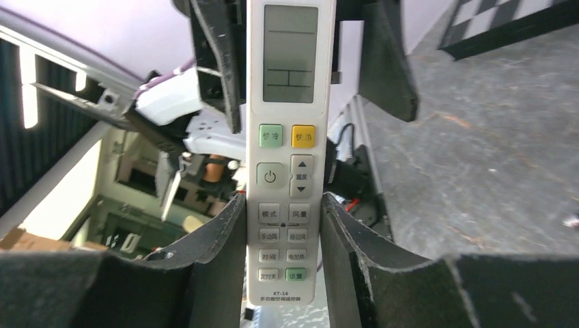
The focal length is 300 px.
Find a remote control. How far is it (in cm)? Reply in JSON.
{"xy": [290, 24], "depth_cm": 11.3}
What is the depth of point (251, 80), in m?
0.12
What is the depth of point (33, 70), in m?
3.00
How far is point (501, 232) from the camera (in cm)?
29.2
